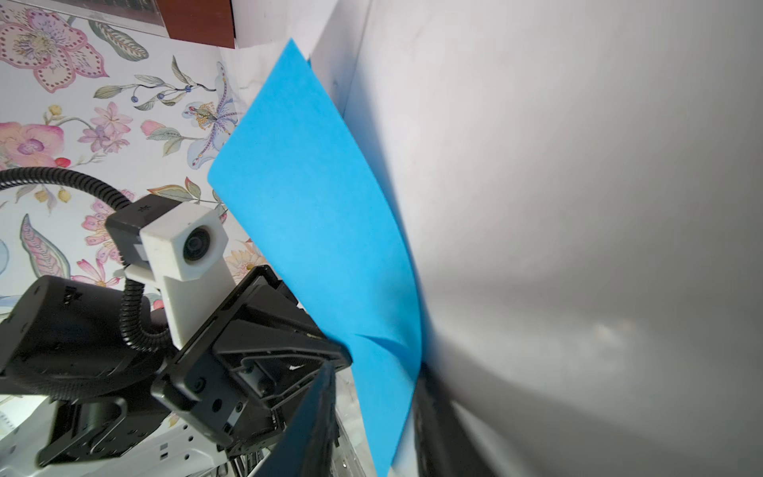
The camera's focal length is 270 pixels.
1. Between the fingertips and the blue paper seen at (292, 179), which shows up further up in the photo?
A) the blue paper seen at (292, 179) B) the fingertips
A) the blue paper seen at (292, 179)
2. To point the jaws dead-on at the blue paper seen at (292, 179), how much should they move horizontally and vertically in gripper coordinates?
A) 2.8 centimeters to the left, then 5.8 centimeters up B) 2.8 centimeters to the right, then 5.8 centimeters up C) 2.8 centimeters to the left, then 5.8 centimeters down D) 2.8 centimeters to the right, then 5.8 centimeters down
A) 2.8 centimeters to the left, then 5.8 centimeters up
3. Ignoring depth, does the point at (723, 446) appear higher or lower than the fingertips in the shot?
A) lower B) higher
A) lower
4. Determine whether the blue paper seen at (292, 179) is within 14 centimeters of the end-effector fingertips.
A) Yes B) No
A) Yes
